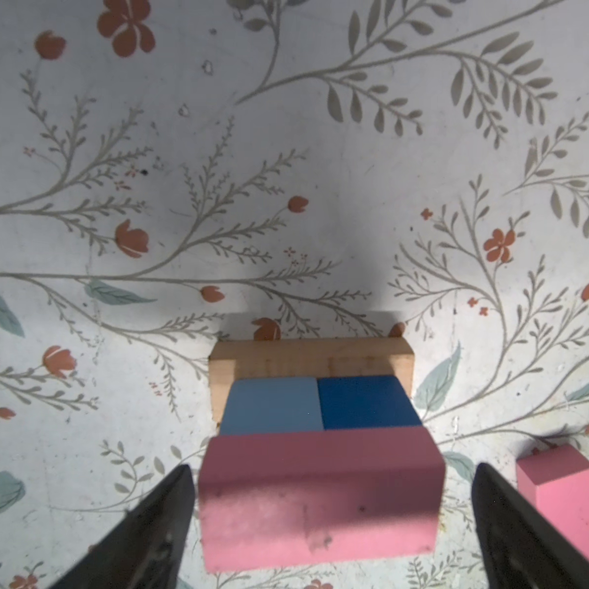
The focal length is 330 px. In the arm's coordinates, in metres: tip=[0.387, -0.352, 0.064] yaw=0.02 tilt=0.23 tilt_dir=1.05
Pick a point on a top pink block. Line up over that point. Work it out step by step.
Top pink block: at (319, 490)
Going straight down, the gripper lands at: (329, 486)
Error right in the image ≈ -0.005 m
Error up in the image ≈ 0.011 m
Image right, in the arm's axes = (cos(yaw), sin(yaw)) = (cos(0.02), sin(0.02)) = (1.000, 0.020)
Image up, in the arm's axes = (-sin(yaw), cos(yaw)) = (-0.020, 1.000)
Move = error right × image right + error up × image up = -0.005 × (1.000, 0.020) + 0.011 × (-0.020, 1.000) = (-0.005, 0.011) m
Goal = tip + move = (0.387, -0.352) + (-0.005, 0.011) = (0.382, -0.341) m
Length of the move = √((-0.005)² + 0.011²) = 0.012 m
Lined up before moving (within 0.02 m)? 0.012 < 0.02, so yes
